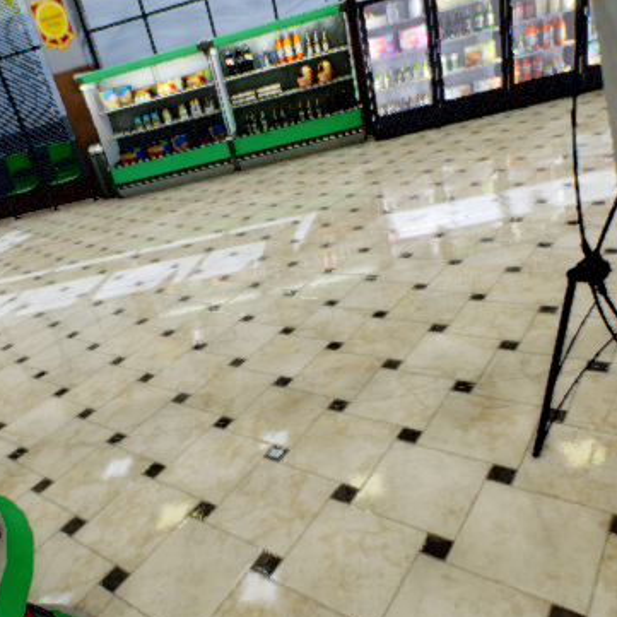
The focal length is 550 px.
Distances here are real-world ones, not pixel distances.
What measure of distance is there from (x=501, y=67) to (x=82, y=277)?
683 cm

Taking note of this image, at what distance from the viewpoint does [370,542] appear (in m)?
2.04

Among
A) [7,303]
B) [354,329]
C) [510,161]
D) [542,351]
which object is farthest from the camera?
[510,161]

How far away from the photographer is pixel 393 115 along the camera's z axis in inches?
349

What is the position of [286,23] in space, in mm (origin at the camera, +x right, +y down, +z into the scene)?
(-378, -4273, 8360)

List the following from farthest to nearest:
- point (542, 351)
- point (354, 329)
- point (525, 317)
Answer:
point (354, 329) → point (525, 317) → point (542, 351)

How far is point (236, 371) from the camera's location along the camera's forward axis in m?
3.37

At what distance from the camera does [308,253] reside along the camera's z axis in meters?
5.01

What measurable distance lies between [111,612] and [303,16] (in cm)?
843

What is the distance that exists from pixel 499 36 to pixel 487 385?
7372 mm

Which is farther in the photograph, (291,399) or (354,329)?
(354,329)

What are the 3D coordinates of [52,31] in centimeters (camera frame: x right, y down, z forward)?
(-437, -468, 907)

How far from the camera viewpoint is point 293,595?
1893 millimetres

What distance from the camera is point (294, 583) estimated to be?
6.35ft

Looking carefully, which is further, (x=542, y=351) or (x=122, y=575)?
(x=542, y=351)

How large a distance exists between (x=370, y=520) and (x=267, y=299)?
238 cm

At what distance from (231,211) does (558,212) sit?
3914 millimetres

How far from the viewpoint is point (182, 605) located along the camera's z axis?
1.93 metres

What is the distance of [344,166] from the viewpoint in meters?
7.96

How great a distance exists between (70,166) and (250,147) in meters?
3.60

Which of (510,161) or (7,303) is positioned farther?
(510,161)

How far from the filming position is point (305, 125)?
901 cm

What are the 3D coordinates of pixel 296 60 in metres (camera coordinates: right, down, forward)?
(-0.24, -3.96, 8.93)
